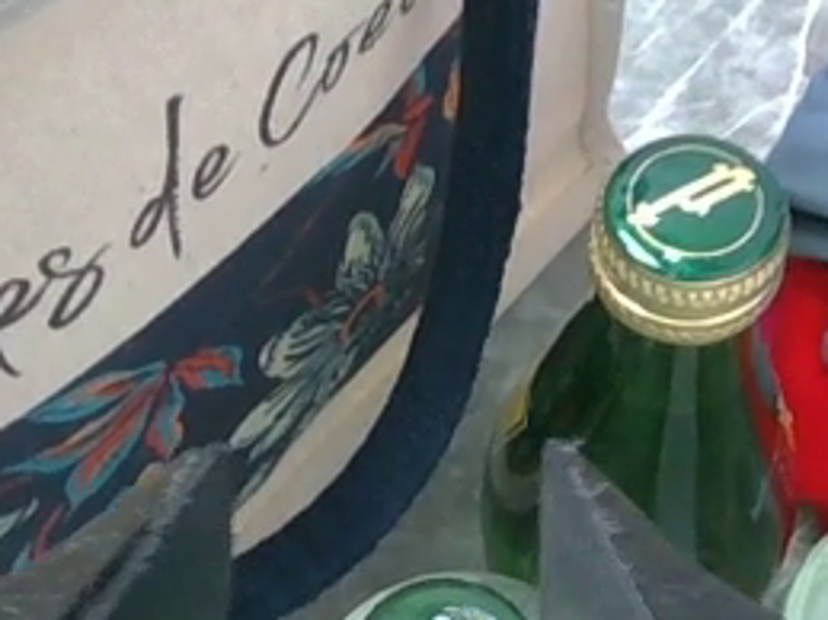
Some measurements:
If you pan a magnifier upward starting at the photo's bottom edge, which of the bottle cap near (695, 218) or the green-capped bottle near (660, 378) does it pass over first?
the green-capped bottle
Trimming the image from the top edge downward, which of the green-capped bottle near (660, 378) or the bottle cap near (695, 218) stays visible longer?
the green-capped bottle
